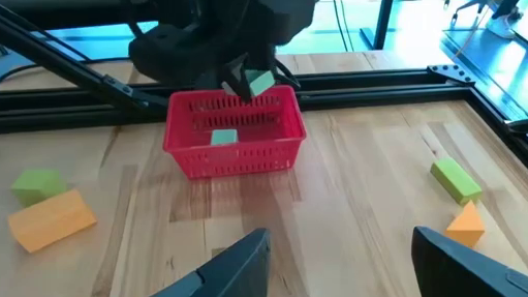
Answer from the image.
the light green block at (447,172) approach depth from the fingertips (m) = 0.301
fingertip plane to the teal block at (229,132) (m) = 0.313
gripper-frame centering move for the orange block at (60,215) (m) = 0.256 left / 0.086 down
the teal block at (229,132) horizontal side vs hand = left
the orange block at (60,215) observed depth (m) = 0.322
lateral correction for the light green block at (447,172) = right
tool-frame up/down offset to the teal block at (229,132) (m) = 0.031 down
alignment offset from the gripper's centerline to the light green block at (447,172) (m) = 0.155 right / 0.077 down
